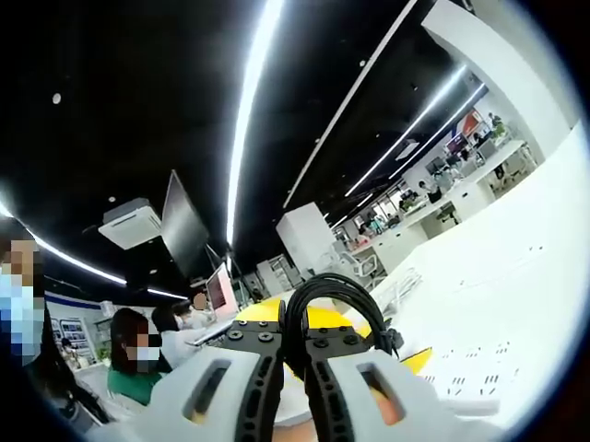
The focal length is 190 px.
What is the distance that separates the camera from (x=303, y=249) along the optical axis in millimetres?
4828

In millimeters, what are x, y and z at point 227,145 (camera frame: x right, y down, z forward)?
(-947, -1040, 2502)

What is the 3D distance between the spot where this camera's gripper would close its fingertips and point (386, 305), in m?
0.53

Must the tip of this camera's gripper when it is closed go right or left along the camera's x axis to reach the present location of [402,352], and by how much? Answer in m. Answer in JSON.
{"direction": "right", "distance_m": 0.190}

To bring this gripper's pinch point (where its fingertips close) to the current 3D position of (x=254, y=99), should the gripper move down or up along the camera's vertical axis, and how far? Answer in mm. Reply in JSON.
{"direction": "up", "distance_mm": 1512}

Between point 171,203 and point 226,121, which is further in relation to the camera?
point 226,121

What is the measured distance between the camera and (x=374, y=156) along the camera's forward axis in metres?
4.52

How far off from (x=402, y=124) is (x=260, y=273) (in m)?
5.55

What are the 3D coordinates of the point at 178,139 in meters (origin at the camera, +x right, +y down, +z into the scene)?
(-1.475, -1.020, 2.012)

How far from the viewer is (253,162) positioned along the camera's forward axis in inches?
120.16

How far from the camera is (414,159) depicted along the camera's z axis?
15.737ft

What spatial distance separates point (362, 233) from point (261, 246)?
2906mm

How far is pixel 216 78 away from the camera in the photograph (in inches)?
61.22

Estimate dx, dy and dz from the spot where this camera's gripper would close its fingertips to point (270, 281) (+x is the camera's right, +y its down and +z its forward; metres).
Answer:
(-0.709, 1.747, 5.351)

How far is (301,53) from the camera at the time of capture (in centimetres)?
161.2

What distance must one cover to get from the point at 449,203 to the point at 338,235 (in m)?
3.54

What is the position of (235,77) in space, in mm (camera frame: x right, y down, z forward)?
(-644, -1552, 1646)

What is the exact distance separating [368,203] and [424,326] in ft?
17.66

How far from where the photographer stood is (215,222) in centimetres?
402.7

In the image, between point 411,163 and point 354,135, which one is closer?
point 354,135

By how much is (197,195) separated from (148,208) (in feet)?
3.26

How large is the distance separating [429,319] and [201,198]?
11.653 ft

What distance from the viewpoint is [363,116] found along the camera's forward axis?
3.02 meters

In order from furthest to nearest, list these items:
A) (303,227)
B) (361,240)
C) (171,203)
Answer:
(303,227) → (361,240) → (171,203)

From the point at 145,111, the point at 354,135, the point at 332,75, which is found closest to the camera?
the point at 145,111

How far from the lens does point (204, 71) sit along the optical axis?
1.41 m

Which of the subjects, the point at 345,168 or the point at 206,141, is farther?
the point at 345,168
